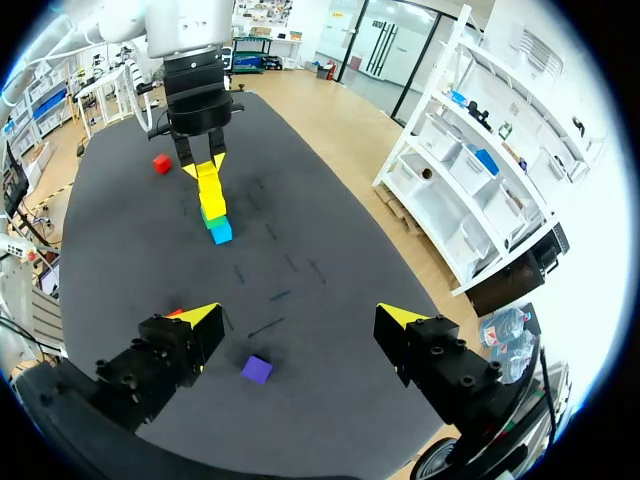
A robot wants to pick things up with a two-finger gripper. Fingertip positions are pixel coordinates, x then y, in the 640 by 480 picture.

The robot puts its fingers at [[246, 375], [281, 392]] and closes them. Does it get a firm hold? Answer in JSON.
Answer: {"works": false, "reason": "finger_hits_object"}

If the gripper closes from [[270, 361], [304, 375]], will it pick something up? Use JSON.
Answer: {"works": false, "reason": "finger_hits_object"}

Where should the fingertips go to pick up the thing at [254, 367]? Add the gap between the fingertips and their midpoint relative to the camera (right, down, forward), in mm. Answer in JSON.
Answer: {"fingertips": [[239, 360], [274, 377]], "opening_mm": 52, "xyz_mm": [-67, 180, 234]}

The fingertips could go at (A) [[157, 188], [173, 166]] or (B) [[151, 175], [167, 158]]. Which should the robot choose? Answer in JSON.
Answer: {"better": "B", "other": "finger_hits_object"}

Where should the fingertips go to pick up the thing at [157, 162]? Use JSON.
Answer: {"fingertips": [[153, 166], [174, 169]]}

